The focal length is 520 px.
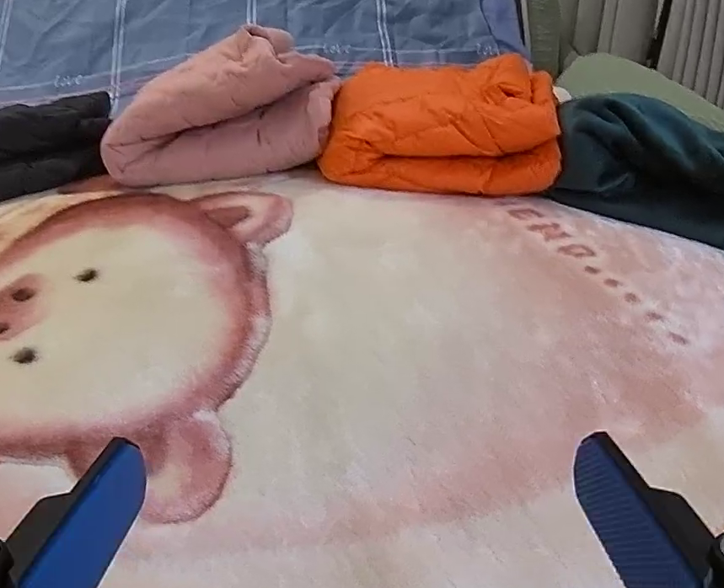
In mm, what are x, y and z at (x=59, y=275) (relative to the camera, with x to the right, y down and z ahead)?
(-234, -14, 352)

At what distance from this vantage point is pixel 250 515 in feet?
0.714

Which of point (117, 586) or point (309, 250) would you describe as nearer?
point (117, 586)

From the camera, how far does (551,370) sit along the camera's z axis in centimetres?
28.7

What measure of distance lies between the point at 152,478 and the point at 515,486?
0.177 meters

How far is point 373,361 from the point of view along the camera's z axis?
29.7cm

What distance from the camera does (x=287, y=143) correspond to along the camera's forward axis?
46.9cm

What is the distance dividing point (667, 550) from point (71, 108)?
1.995 feet

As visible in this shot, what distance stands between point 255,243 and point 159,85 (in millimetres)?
219

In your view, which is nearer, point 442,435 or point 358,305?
point 442,435

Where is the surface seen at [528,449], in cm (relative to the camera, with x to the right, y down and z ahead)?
(8.5, 7.9, 24.6)

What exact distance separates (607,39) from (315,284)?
53.30 inches

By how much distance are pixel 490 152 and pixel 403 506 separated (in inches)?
13.03

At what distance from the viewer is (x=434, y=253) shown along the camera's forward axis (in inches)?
15.14

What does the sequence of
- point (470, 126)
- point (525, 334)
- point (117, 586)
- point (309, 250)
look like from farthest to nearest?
point (470, 126)
point (309, 250)
point (525, 334)
point (117, 586)

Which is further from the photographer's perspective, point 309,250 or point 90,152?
point 90,152

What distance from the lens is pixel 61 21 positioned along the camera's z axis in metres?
0.929

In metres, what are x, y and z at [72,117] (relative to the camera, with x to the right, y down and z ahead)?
(-0.309, -0.188, 0.468)

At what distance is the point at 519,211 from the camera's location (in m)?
0.441

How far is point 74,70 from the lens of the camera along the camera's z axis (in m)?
0.947

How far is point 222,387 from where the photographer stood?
28.0 centimetres

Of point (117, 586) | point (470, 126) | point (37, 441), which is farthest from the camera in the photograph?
point (470, 126)

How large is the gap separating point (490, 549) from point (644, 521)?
149 mm
